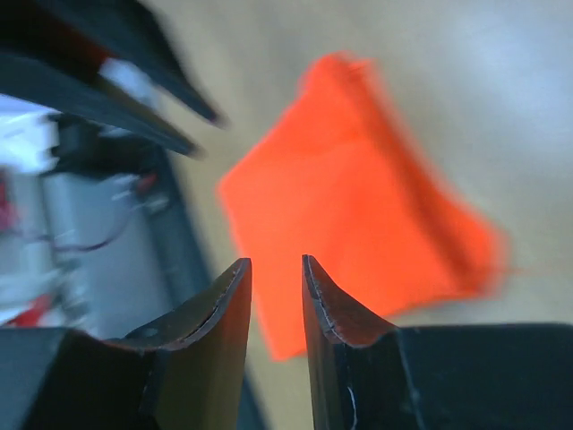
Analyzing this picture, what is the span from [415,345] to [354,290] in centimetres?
28.2

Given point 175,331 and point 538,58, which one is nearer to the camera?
point 175,331

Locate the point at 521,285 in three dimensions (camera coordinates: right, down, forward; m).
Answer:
(0.151, 0.044, 0.227)

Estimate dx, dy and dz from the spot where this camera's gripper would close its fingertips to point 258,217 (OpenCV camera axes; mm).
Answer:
(-26, -20, 223)

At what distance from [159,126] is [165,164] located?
1.124 feet

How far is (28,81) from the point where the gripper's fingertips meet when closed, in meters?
0.137

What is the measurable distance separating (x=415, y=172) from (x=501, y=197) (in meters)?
0.062

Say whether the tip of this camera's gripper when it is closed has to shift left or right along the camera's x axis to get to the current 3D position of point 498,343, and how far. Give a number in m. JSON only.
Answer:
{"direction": "right", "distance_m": 0.025}

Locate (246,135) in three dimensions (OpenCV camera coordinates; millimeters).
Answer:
(-47, -92, 397)

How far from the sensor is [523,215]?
224 mm

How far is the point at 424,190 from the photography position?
0.871ft

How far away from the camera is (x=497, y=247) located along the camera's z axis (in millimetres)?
235

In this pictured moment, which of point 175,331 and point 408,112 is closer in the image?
point 175,331

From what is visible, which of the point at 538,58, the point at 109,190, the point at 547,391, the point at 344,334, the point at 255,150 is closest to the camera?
the point at 547,391

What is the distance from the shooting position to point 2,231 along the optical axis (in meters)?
1.294

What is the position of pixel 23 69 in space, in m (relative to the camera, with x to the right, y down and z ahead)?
(-0.115, -0.065, 0.153)

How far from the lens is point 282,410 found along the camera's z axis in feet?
1.247

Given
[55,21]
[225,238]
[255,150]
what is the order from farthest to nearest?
[225,238]
[255,150]
[55,21]

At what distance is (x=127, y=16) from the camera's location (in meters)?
0.164

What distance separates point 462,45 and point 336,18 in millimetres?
118

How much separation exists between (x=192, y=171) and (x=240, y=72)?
0.147 metres

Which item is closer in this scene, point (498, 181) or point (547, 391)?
point (547, 391)

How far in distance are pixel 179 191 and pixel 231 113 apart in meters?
0.147

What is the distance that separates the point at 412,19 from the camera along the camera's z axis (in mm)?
266

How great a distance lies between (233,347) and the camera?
98 mm

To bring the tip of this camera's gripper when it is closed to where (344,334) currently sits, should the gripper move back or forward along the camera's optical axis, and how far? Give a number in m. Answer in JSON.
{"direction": "back", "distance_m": 0.079}

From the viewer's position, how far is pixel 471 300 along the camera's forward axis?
0.814ft
